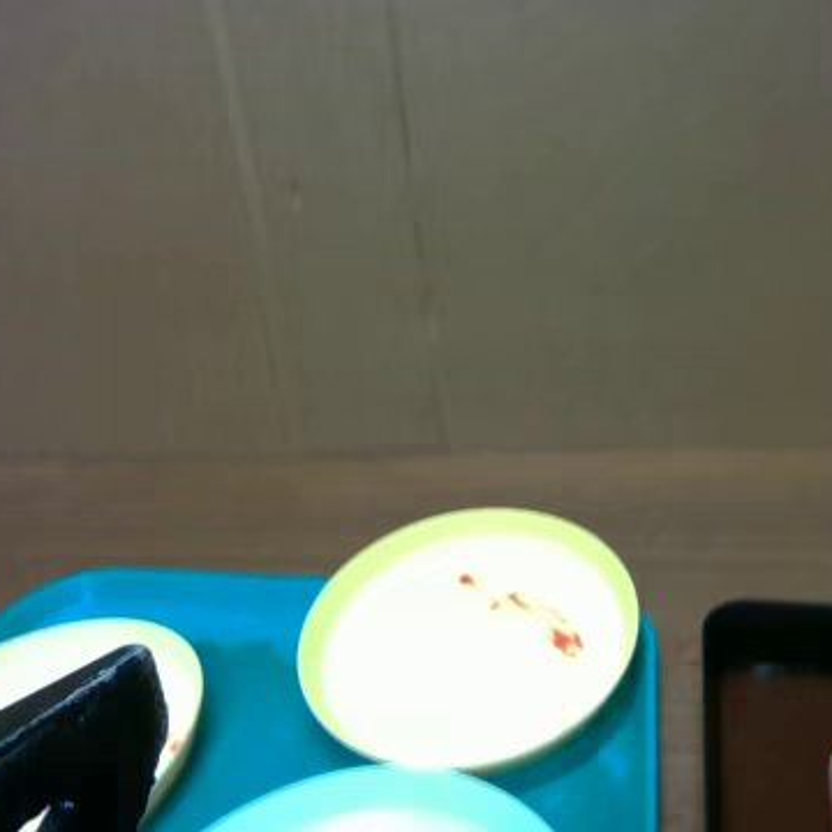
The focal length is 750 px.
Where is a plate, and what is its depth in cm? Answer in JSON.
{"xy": [470, 625], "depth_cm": 44.2}
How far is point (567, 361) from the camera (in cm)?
63.5
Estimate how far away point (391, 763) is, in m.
0.35
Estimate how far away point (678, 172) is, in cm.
56.7
